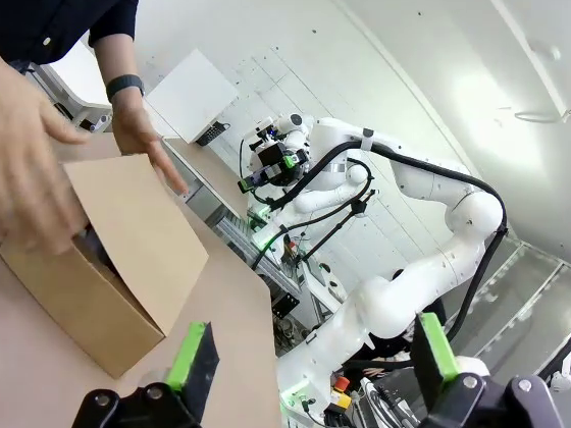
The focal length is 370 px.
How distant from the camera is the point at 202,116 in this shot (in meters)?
2.076

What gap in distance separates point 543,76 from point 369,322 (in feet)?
5.987

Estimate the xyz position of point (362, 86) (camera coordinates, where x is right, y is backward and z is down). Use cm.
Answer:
(69.3, -315.1, -115.3)

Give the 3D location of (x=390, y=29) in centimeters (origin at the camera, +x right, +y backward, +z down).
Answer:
(86.1, -270.9, -152.6)

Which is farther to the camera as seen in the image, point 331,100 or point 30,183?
point 331,100

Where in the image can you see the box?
(114, 268)

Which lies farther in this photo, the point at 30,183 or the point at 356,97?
the point at 356,97

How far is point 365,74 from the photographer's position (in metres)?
3.127

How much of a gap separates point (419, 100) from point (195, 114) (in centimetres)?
217.8

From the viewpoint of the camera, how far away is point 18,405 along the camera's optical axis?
203 millimetres

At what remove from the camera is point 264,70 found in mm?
3068

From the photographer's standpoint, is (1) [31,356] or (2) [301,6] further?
(2) [301,6]

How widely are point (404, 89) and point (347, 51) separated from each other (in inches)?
25.10

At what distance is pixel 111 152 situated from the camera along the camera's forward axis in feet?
2.477

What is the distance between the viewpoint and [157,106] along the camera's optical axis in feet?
6.649

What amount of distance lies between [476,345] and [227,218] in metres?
2.638

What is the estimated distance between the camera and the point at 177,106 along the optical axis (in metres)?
2.038

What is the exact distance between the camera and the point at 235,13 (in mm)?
2902
